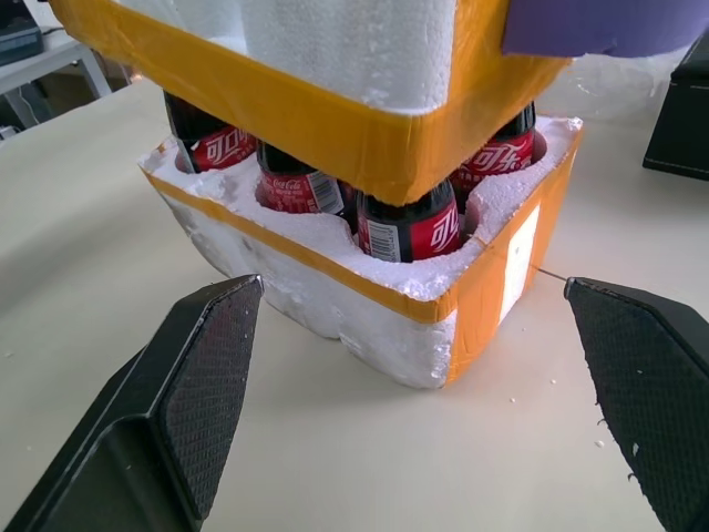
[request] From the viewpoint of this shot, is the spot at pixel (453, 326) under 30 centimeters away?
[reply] Yes
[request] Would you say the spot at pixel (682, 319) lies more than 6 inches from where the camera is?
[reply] No
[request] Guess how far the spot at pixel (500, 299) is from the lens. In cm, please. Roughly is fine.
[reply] 24 centimeters
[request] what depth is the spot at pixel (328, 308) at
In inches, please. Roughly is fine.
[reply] 10 inches
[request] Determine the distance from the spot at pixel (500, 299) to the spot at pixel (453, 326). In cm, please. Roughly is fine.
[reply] 6 centimeters
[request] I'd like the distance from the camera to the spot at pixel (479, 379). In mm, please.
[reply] 256 millimeters
